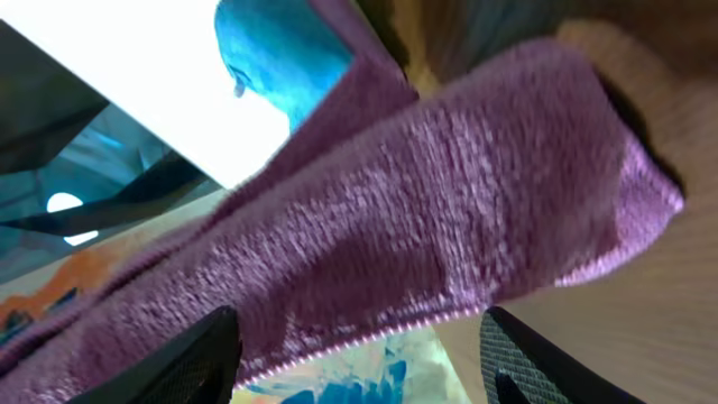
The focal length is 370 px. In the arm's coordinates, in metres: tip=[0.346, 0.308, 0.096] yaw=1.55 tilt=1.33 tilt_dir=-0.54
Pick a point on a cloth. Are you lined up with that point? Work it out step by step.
Cloth: pixel (454, 201)
Spot straight below the gripper: (704, 155)
Offset right in the image: about -0.019 m
Offset up in the image: about -0.015 m
Image right, in the arm's axes = (cos(yaw), sin(yaw)) = (cos(1.55), sin(1.55)) = (0.021, 1.000)
Image up, in the arm's axes = (-sin(yaw), cos(yaw)) = (-1.000, 0.021)
Move = offset right * image right + offset up * image up = -0.019 * (0.021, 1.000) + (-0.015) * (-1.000, 0.021) = (0.015, -0.019) m
Target = tip + move = (0.346, 0.308) + (0.015, -0.019) = (0.361, 0.289) m
Distance to move = sqrt(0.015^2 + (-0.019)^2) = 0.024 m
Lined up (within 0.02 m)? 0.024 >= 0.02, so no
